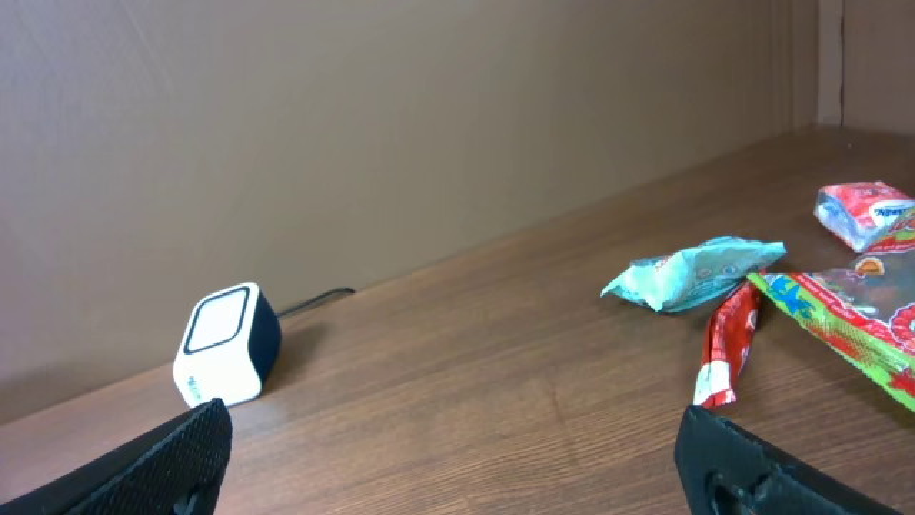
How far is the teal packet @ <675, 281> from the end effector fingertips? In cm, please. 31.4 cm
Compared with the jaws, is the red packet @ <732, 324> on the left or the right? right
how far till the fingertips are even with the red packet @ <732, 324>
In cm, please. 21.3 cm
